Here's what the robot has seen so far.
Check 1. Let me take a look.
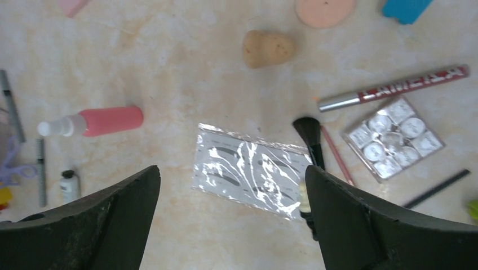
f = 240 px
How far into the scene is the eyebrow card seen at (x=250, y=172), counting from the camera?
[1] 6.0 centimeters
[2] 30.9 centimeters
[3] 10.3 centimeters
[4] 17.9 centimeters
[2] 30.9 centimeters
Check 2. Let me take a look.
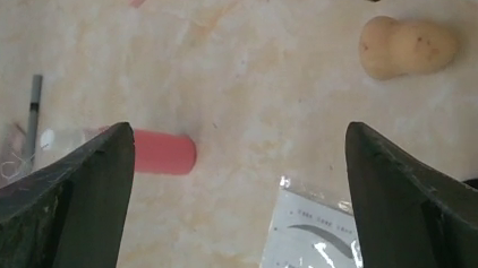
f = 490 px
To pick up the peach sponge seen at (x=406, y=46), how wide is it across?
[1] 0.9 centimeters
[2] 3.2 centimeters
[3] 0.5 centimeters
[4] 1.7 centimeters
[2] 3.2 centimeters
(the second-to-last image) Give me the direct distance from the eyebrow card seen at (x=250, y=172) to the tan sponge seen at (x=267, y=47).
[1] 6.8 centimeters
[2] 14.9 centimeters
[2] 14.9 centimeters
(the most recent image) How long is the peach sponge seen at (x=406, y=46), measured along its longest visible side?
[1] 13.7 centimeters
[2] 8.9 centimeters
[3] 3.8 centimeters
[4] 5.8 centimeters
[4] 5.8 centimeters
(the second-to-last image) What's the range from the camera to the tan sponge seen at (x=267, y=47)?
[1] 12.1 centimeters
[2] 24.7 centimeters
[2] 24.7 centimeters
